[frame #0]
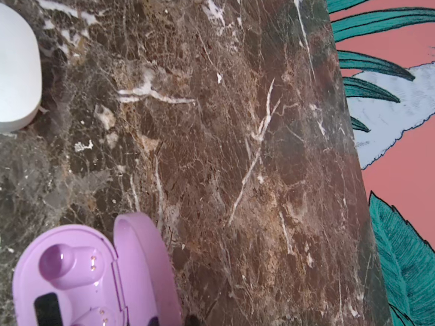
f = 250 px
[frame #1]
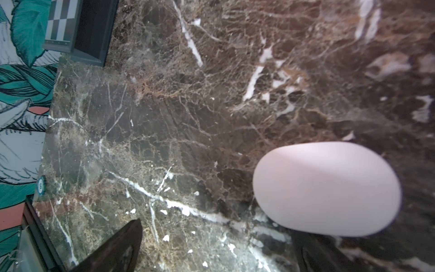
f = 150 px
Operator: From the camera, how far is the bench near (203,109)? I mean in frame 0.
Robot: roughly 0.231 metres
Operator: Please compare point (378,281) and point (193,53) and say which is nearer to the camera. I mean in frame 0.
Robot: point (193,53)
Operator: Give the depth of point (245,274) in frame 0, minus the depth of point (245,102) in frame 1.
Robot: 0.112 metres
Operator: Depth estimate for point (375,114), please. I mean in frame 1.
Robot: roughly 0.083 metres
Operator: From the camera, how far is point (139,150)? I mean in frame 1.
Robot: roughly 0.175 metres
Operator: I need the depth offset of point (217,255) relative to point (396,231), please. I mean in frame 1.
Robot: roughly 0.045 metres
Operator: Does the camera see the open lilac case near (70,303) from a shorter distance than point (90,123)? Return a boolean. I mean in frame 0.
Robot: true
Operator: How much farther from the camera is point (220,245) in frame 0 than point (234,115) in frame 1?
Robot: 0.095 metres
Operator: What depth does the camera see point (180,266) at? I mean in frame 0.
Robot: roughly 0.187 metres
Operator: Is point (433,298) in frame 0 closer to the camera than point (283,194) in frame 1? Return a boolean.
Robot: false
